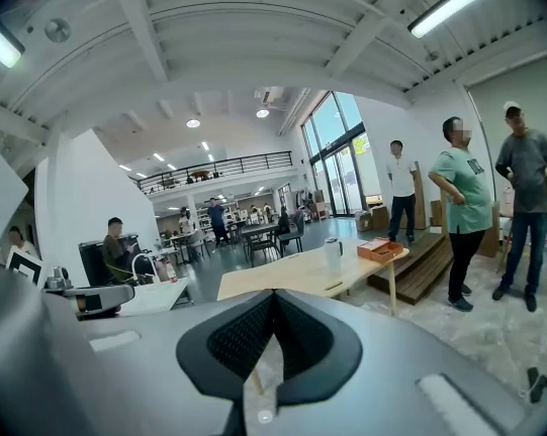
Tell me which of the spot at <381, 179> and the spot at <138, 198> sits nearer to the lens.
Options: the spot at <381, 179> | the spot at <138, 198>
the spot at <381, 179>
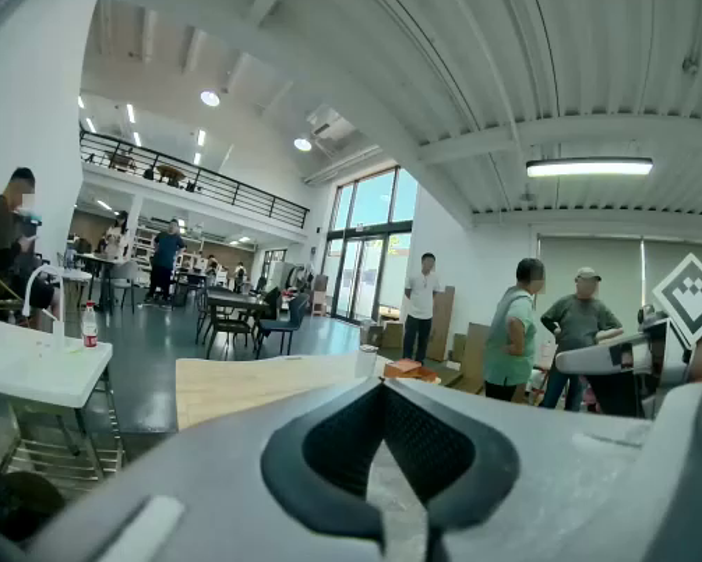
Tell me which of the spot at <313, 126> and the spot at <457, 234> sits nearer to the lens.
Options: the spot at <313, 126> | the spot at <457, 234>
the spot at <457, 234>
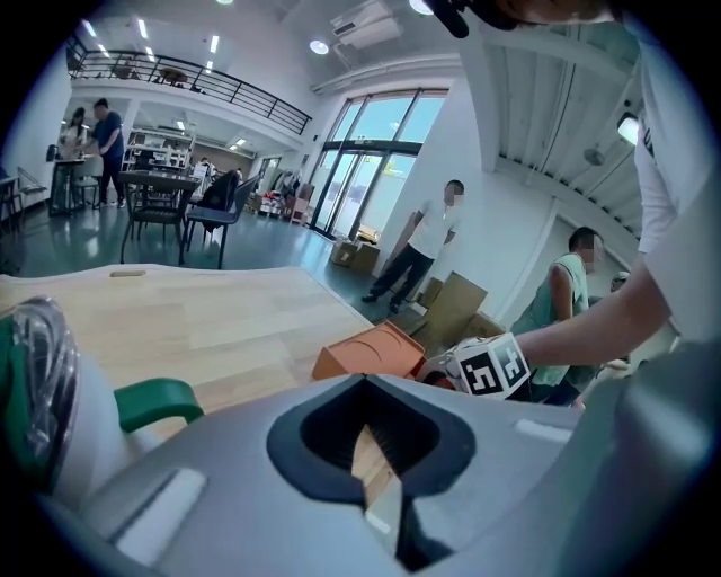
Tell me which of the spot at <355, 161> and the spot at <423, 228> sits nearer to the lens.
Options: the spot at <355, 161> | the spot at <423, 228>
the spot at <423, 228>
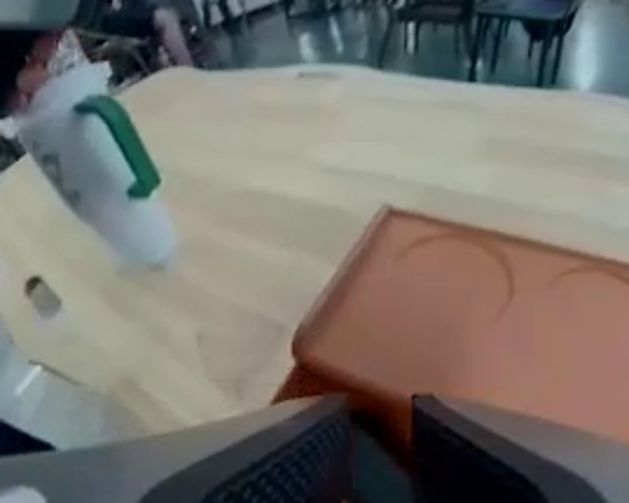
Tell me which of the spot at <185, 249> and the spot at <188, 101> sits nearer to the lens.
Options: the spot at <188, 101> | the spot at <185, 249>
the spot at <185, 249>
